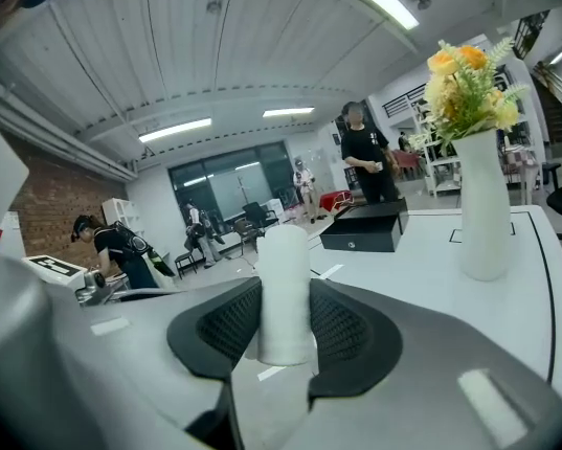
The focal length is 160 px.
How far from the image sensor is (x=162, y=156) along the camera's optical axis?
10.758 feet

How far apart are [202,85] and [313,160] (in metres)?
3.51

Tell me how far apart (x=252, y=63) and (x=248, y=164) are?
2.98 meters

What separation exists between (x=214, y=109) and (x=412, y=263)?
342.5 cm

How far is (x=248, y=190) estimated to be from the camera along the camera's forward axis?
446.1cm

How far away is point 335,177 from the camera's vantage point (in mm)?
4704

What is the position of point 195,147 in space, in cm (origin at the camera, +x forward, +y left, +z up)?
(356.4, 228.2, 198.5)

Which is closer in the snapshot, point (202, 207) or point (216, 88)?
point (216, 88)

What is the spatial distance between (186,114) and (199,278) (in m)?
3.03

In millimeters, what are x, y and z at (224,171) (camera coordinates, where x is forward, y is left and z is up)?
(4223, 1633, 1513)

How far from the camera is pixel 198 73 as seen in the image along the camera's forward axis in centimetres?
140.3

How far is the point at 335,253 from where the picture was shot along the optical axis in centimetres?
48.1

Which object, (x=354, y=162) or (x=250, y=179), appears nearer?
(x=354, y=162)

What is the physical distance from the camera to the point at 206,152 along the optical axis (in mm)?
3937

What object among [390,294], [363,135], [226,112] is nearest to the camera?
[390,294]

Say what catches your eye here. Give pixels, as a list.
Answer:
- white cylinder [285, 294]

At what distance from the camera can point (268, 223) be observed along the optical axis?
368.1cm

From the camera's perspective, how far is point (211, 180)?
4120 mm
